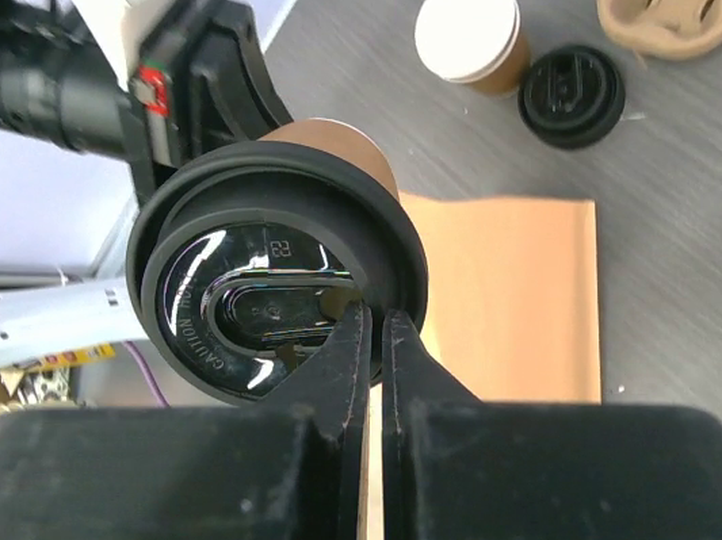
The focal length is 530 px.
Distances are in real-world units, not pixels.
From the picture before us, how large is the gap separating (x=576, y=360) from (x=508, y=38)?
280 mm

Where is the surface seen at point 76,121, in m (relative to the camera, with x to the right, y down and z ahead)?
(-0.120, -0.063, 0.226)

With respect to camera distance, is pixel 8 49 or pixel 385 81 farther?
pixel 385 81

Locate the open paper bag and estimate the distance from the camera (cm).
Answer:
(522, 295), 48.2 cm

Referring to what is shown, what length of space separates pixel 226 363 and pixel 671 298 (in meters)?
0.41

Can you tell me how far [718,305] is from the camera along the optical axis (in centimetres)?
41.4

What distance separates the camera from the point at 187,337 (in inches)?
5.93

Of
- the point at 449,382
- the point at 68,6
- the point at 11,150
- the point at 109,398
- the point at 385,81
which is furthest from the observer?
the point at 109,398

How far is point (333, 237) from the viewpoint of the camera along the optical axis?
130 mm

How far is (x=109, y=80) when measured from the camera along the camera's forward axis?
0.22 m

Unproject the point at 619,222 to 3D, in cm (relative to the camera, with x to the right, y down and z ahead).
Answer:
(22.9, -4.2, 45.6)

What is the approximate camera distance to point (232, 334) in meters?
0.15

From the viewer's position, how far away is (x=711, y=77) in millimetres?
419

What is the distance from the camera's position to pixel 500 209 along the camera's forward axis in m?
0.50

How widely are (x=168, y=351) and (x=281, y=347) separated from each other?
0.101 feet

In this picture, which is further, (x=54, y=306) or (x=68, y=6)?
(x=54, y=306)

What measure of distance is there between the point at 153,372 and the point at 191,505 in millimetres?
819

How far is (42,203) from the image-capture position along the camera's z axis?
740 mm
